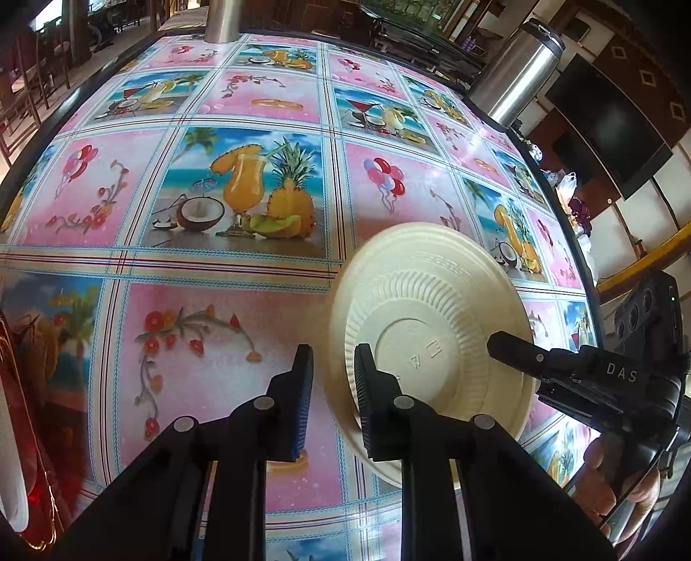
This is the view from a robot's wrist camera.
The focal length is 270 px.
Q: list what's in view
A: A cream round dish, a patterned table cover, two metallic cylinders, a black two-jaw gripper, part of a hand, a red item at the left edge and a dark screen in the background.
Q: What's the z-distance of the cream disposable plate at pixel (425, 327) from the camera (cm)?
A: 16.6
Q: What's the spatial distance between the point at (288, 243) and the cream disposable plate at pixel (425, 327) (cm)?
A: 10.5
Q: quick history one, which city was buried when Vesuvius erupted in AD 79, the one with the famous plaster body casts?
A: It was Pompeii.
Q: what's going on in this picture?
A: A hand-held black gripper has its jaws at a cream ribbed dish on a table covered in tropical fruit and balloon prints.
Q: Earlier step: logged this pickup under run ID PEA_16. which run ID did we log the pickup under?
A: PEA_16
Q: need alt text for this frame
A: Black gripper jaws reaching toward a cream disposable dish on a table with a fruit-print cover.
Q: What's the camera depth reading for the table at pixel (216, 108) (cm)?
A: 20.2
